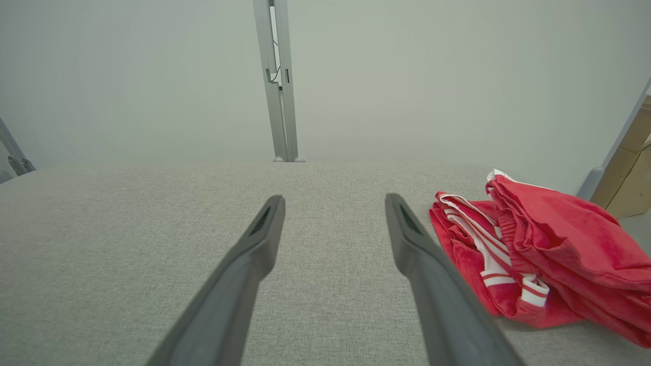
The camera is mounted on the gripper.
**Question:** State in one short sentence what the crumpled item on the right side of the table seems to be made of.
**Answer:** It seems to be made of soft fabric.

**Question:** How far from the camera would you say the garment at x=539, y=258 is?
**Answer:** 19.0 centimetres

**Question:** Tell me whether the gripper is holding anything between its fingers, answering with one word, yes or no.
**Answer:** No

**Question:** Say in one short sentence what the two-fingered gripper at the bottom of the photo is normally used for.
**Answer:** It is normally used for grasping and picking up objects.

